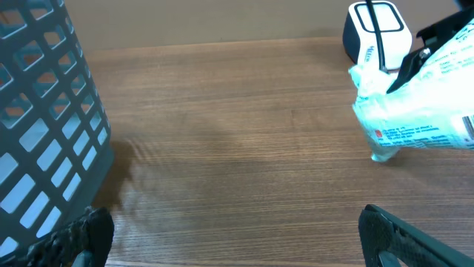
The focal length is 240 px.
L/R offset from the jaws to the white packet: Right by 11.6 centimetres
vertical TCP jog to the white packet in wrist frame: Up by 1.6 centimetres
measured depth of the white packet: 13.5 centimetres
